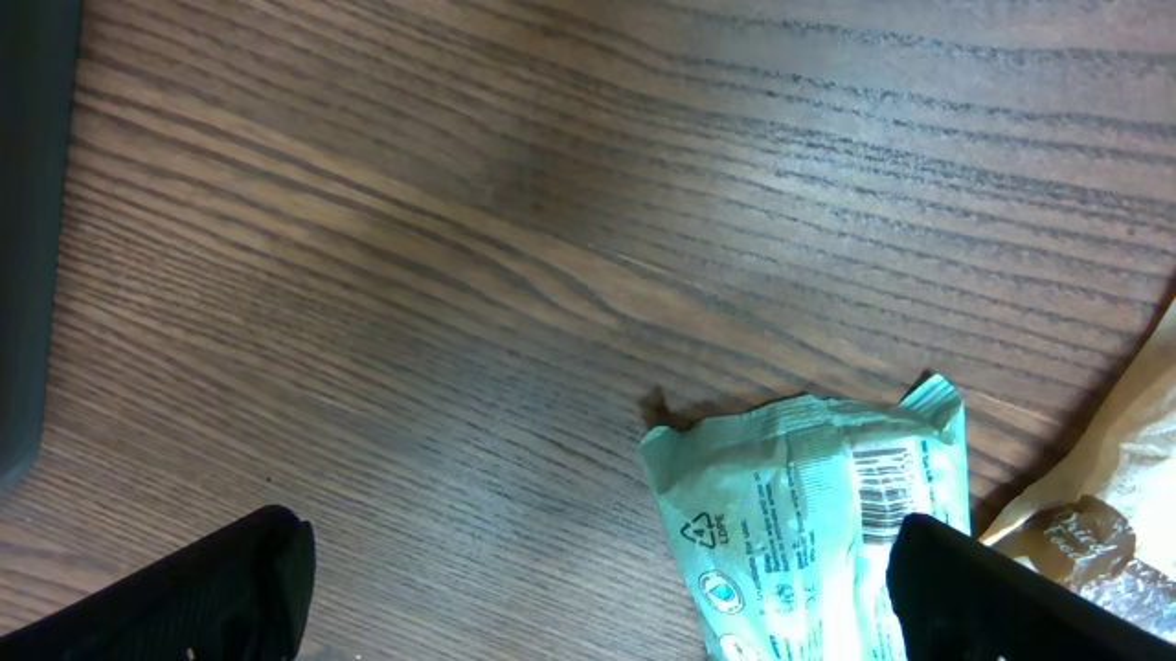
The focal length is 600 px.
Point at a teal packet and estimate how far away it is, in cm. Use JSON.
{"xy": [791, 483], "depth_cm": 14.6}
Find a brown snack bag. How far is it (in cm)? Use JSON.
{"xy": [1088, 524], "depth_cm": 14.2}
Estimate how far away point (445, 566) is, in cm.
19.1
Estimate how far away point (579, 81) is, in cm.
14.6
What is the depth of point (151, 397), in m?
0.186
